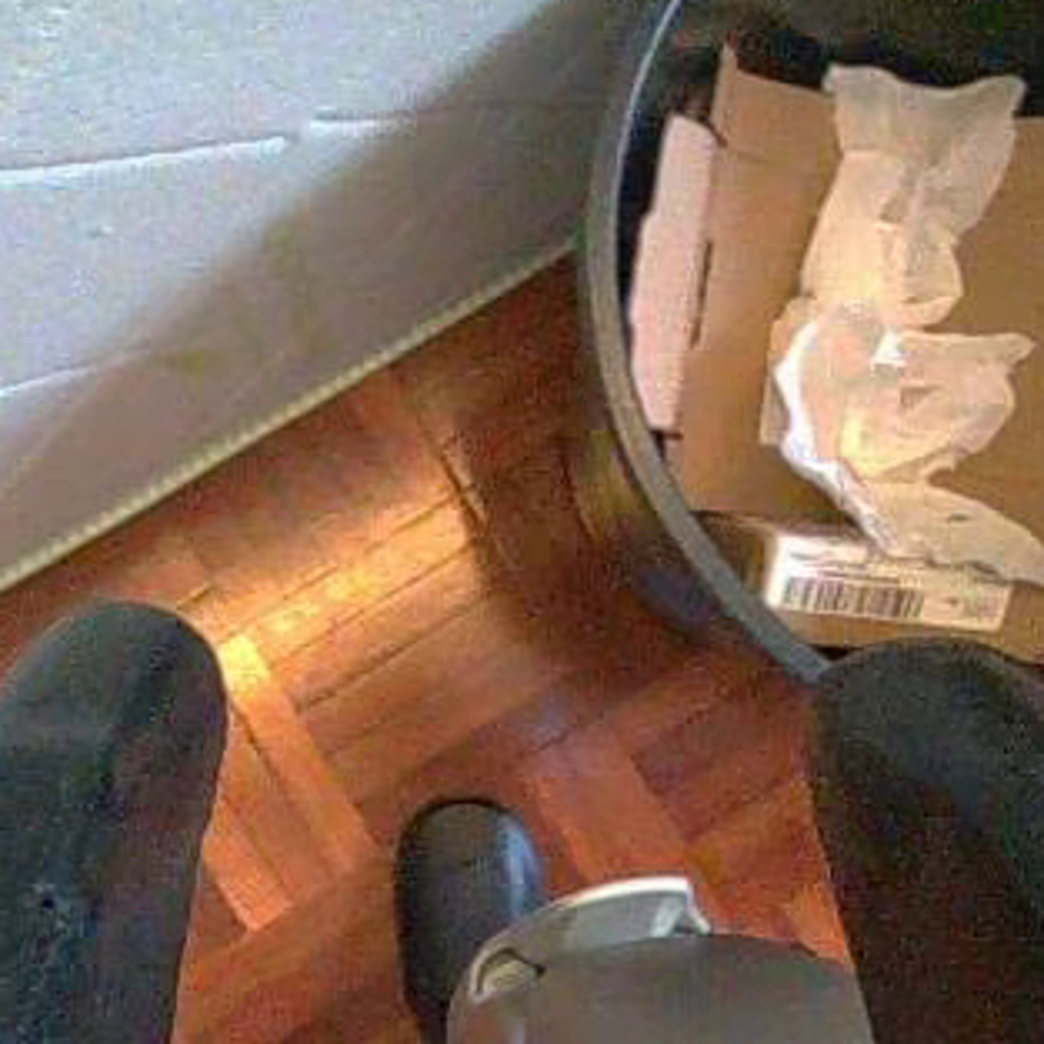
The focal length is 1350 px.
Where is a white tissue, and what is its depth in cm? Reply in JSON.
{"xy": [888, 398], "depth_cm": 47.9}
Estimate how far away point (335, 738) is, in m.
0.624
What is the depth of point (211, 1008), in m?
0.621
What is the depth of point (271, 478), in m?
0.624
